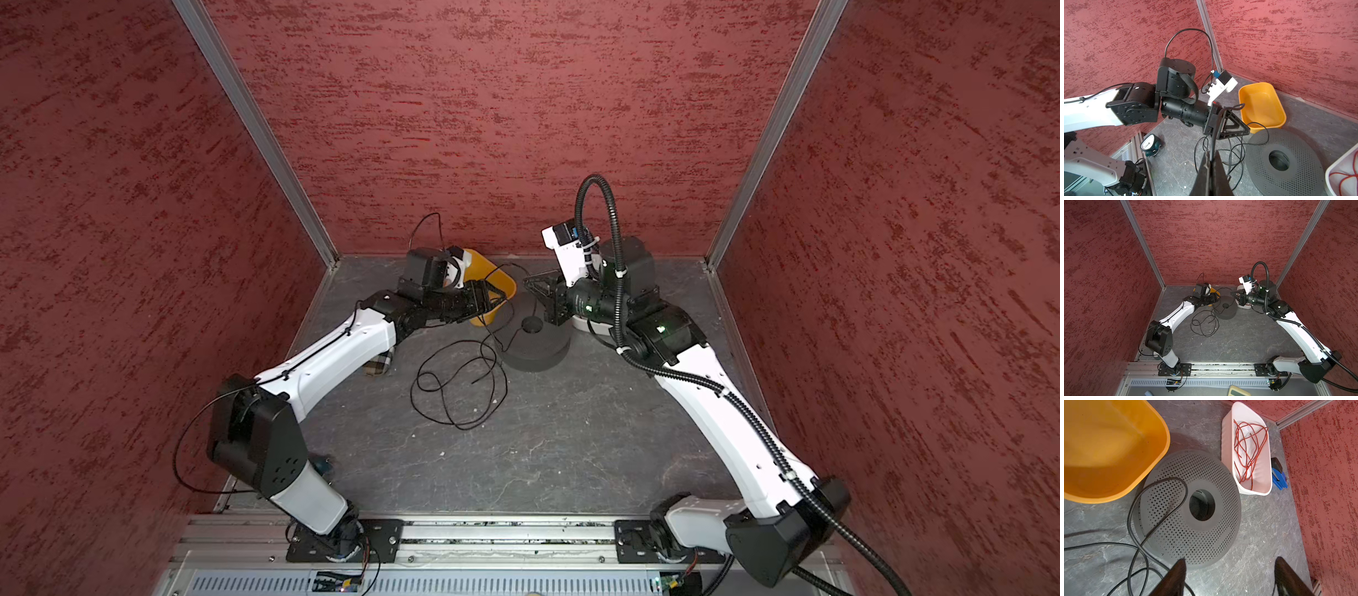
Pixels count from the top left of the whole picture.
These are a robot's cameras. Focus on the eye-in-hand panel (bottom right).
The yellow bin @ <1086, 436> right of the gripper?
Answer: nope
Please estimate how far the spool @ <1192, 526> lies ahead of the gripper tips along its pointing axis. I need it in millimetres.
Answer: about 124 mm
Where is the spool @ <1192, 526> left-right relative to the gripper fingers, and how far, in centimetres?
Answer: left by 6.2 cm
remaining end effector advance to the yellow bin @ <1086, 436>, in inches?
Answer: about 6.6 in
